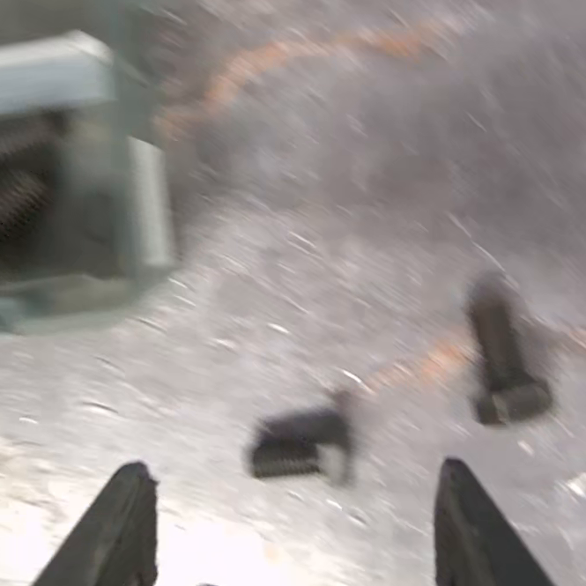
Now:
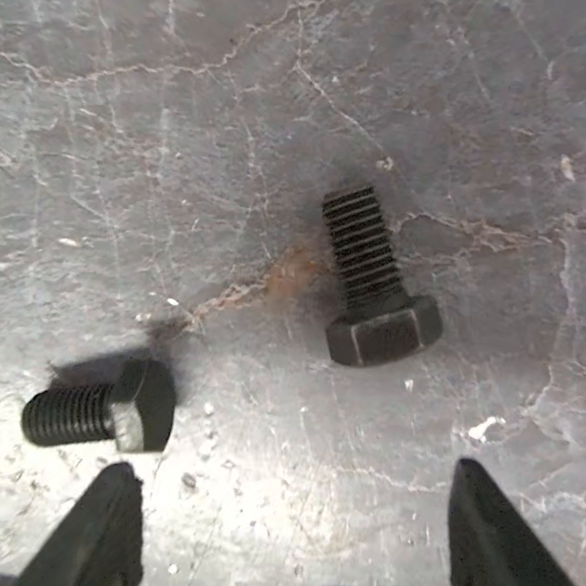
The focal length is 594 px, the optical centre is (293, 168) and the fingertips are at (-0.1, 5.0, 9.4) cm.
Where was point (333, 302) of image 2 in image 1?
[468, 380]
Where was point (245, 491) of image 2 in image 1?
[401, 524]
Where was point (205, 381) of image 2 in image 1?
[373, 436]
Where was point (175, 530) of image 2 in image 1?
[347, 554]
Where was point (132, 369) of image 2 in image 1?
[322, 424]
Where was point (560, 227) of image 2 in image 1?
out of view
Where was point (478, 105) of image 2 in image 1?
[573, 244]
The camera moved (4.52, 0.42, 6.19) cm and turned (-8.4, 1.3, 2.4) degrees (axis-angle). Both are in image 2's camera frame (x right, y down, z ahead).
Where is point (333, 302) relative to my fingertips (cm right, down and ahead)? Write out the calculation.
In image 1: (468, 380)
Lens distortion: small
Without the rotation = (468, 380) rotated by (8.4, -1.3, -2.4) degrees = (453, 278)
Shift in x = 453 - 333 = 120 px
Pixels from centre = 453 - 293 = 160 px
Depth = (focal length · move right - pixels from centre · move ahead) / shift = (594 · 4.52 - 160 · 6.19) / 120 = (2684.88 - 990.4) / 120 = 1694.48 / 120 = 14.1 cm
Right of the camera ≈ 0.9 cm
Down from the camera ≈ 3.0 cm
Offset = (right, down, depth) - fingertips = (0.9, 3.0, 14.1) - (-0.1, 5.0, 9.4) = (1.0, -2.0, 4.7) cm
Would closing now pinch that exact spot? no
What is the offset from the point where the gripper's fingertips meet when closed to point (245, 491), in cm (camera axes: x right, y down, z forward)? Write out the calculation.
In image 1: (401, 524)
Lens distortion: small
Without the rotation = (401, 524) rotated by (8.4, -1.3, -2.4) degrees = (392, 409)
Shift in x = 392 - 245 = 147 px
Pixels from centre = 392 - 293 = 99 px
Depth = (focal length · move right - pixels from centre · move ahead) / shift = (594 · 4.52 - 99 · 6.19) / 147 = (2684.88 - 612.81) / 147 = 2072.07 / 147 = 14.1 cm
Right of the camera ≈ -1.1 cm
Down from the camera ≈ 7.2 cm
Offset = (right, down, depth) - fingertips = (-1.1, 7.2, 14.1) - (-0.1, 5.0, 9.4) = (-1.0, 2.2, 4.7) cm
Would closing now pinch that exact spot? no
